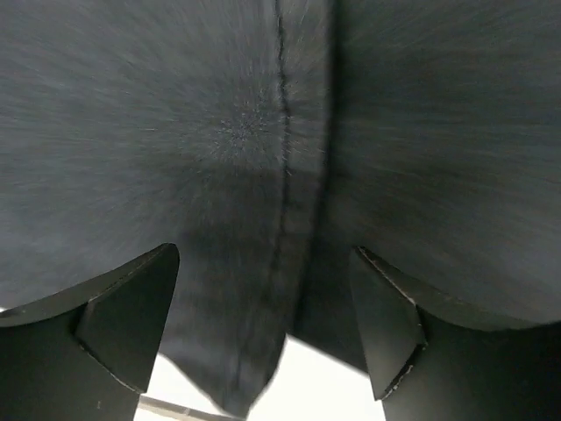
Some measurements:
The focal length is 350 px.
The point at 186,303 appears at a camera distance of 19.3 cm.
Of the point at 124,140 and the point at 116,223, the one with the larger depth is the point at 116,223.
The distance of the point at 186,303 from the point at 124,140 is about 9.4 cm.
